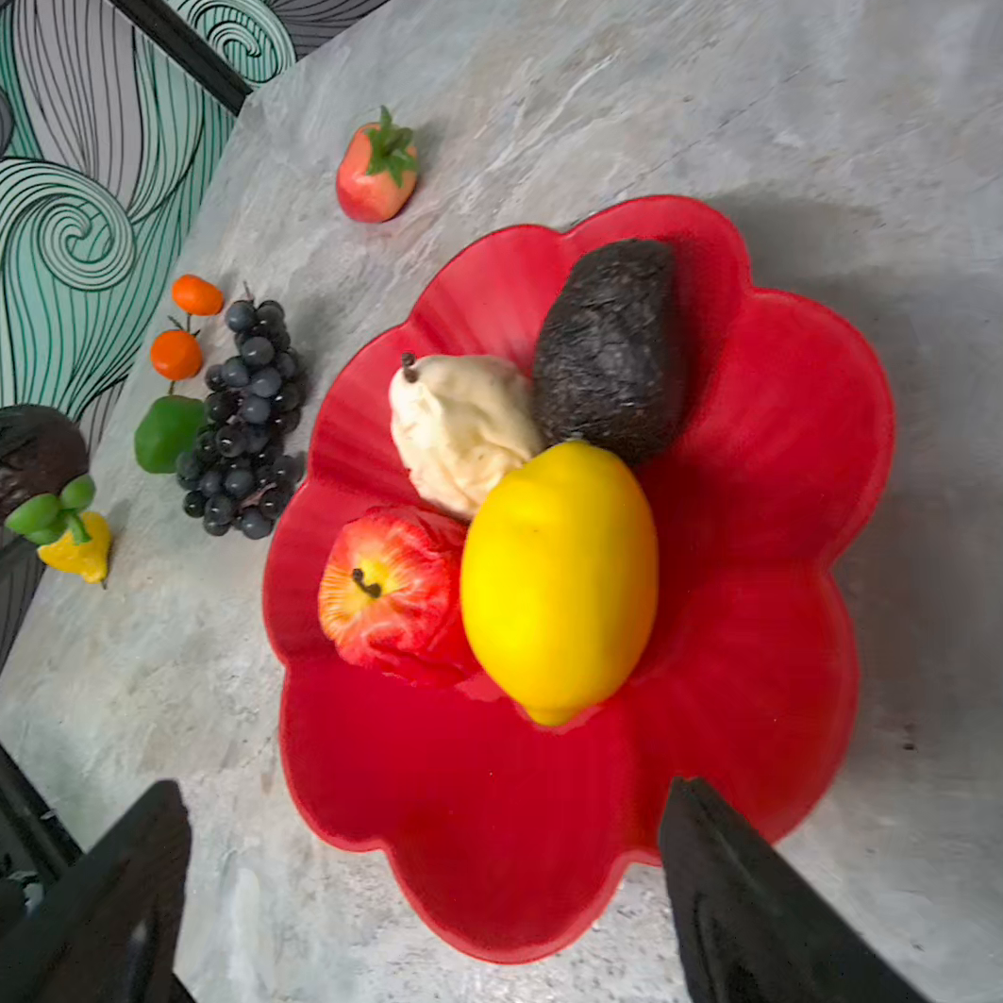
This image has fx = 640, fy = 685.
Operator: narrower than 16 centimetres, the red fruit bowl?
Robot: no
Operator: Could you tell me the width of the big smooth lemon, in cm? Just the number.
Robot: 7.0
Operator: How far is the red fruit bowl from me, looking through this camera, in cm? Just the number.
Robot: 21.7
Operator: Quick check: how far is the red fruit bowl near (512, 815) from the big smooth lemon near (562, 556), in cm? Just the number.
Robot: 8.7
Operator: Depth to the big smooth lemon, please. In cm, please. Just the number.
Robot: 20.2
